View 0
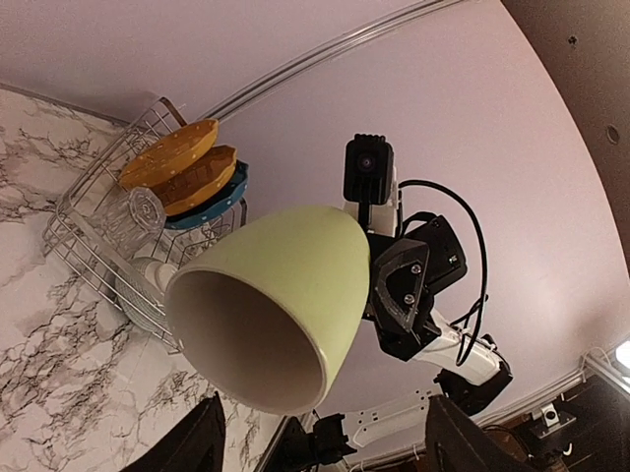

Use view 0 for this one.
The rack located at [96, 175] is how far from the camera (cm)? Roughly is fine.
45 centimetres
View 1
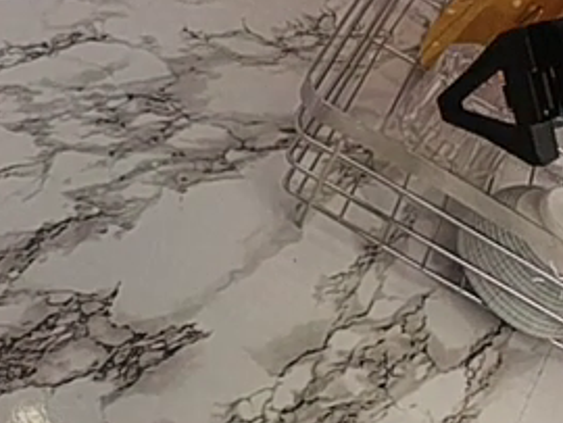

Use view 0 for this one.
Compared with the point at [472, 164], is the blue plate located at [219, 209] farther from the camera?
nope
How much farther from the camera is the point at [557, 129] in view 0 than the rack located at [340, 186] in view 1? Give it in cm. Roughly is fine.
15 centimetres
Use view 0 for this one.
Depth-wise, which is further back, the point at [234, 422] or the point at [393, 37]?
the point at [393, 37]
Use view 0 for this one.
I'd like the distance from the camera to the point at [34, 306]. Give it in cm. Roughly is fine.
27 centimetres
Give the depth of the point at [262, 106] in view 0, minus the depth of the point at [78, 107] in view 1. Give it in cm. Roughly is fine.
31 centimetres
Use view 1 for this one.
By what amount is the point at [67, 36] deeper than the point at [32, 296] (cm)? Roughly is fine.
13 centimetres
